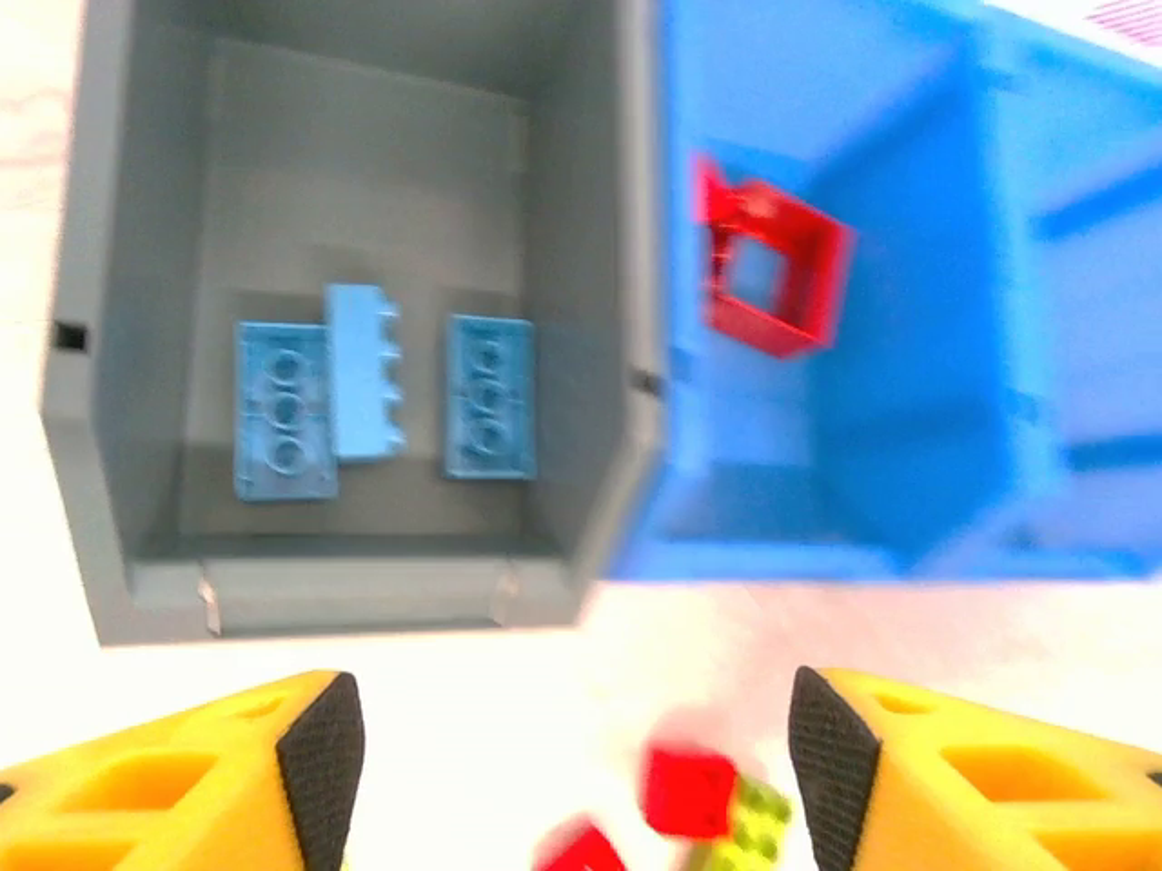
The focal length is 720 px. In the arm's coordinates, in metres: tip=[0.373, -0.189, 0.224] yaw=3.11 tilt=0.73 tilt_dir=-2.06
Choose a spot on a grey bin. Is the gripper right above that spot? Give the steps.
Grey bin: at (109, 363)
Going straight down, the gripper lands at: (398, 628)
Offset right in the picture ≈ -0.080 m
Offset up in the picture ≈ 0.069 m
Picture right, in the arm's axes = (cos(yaw), sin(yaw)) = (cos(3.11), sin(3.11)) = (-1.000, 0.032)
Picture up, in the arm's axes = (-sin(yaw), cos(yaw)) = (-0.032, -1.000)
Move = offset right × picture right + offset up × picture up = -0.080 × (-1.000, 0.032) + 0.069 × (-0.032, -1.000) = (0.078, -0.072) m
Goal = tip + move = (0.373, -0.189) + (0.078, -0.072) = (0.451, -0.261) m
Length of the move = √(0.078² + (-0.072)²) = 0.106 m
Lined up (within 0.02 m)? 0.106 ≥ 0.02, so no
